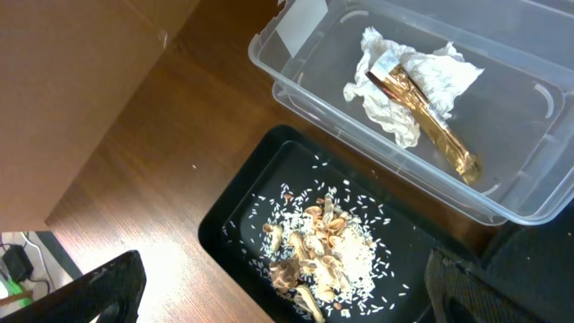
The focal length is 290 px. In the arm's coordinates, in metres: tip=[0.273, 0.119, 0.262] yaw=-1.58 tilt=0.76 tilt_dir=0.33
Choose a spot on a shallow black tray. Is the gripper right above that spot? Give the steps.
Shallow black tray: at (282, 161)
Spot straight below the gripper: (354, 244)
Offset right in the image ≈ -0.093 m
Offset up in the image ≈ 0.108 m
Image right, in the arm's axes = (cos(yaw), sin(yaw)) = (cos(-1.58), sin(-1.58)) = (-0.009, -1.000)
Image up, in the arm's axes = (-sin(yaw), cos(yaw)) = (1.000, -0.009)
Move = offset right × image right + offset up × image up = -0.093 × (-0.009, -1.000) + 0.108 × (1.000, -0.009) = (0.109, 0.092) m
Target = tip + move = (0.273, 0.119) + (0.109, 0.092) = (0.382, 0.211) m
Distance to move = √(0.109² + 0.092²) = 0.143 m
Lined up (within 0.02 m)? 0.143 ≥ 0.02, so no
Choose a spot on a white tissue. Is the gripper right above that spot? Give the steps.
White tissue: at (443, 75)
Spot straight below the gripper: (354, 244)
Offset right in the image ≈ 0.108 m
Offset up in the image ≈ 0.182 m
Image right, in the arm's axes = (cos(yaw), sin(yaw)) = (cos(-1.58), sin(-1.58)) = (-0.009, -1.000)
Image up, in the arm's axes = (-sin(yaw), cos(yaw)) = (1.000, -0.009)
Move = offset right × image right + offset up × image up = 0.108 × (-0.009, -1.000) + 0.182 × (1.000, -0.009) = (0.181, -0.110) m
Target = tip + move = (0.273, 0.119) + (0.181, -0.110) = (0.454, 0.009) m
Distance to move = √(0.181² + (-0.110)²) = 0.212 m
Lined up (within 0.02 m)? 0.212 ≥ 0.02, so no
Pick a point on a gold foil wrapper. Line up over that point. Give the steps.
Gold foil wrapper: at (387, 74)
Spot straight below the gripper: (354, 244)
Offset right in the image ≈ 0.049 m
Offset up in the image ≈ 0.186 m
Image right, in the arm's axes = (cos(yaw), sin(yaw)) = (cos(-1.58), sin(-1.58)) = (-0.009, -1.000)
Image up, in the arm's axes = (-sin(yaw), cos(yaw)) = (1.000, -0.009)
Move = offset right × image right + offset up × image up = 0.049 × (-0.009, -1.000) + 0.186 × (1.000, -0.009) = (0.186, -0.051) m
Target = tip + move = (0.273, 0.119) + (0.186, -0.051) = (0.459, 0.068) m
Distance to move = √(0.186² + (-0.051)²) = 0.193 m
Lined up before moving (within 0.02 m)? 0.193 ≥ 0.02, so no
